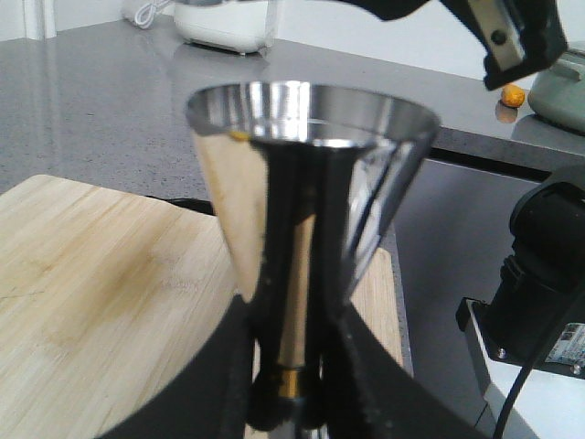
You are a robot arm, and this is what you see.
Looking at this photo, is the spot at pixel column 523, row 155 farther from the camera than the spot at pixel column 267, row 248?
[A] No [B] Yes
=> B
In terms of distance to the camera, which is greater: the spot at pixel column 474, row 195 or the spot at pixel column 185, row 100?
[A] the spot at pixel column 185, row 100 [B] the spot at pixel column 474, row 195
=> B
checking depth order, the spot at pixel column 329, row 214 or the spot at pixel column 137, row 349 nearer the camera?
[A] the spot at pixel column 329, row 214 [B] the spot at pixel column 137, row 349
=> A
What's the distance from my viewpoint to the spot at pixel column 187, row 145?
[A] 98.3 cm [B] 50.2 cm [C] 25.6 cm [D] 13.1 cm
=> B
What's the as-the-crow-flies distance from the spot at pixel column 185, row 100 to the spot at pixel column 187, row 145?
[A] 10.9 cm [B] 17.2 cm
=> B
